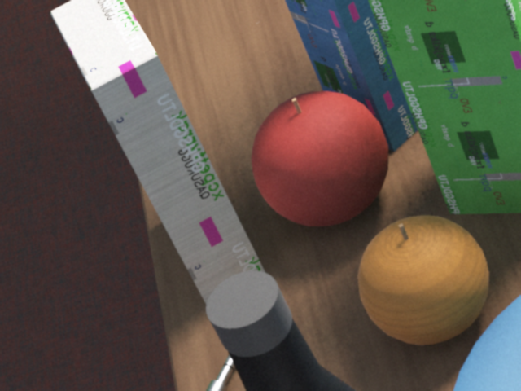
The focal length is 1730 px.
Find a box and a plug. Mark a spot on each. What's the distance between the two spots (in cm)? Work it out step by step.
Box: at (157, 138), depth ≈ 95.0 cm
Plug: at (222, 376), depth ≈ 96.9 cm
Offset in the image plane ≈ 13.7 cm
Depth offset = 96.9 - 95.0 = 1.9 cm
Straight-line distance = √(offset in the image plane² + depth offset²) = √(13.7² + 1.9²) = 13.8 cm
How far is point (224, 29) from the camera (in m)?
1.226
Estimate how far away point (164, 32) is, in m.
1.250
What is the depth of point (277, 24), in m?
1.209
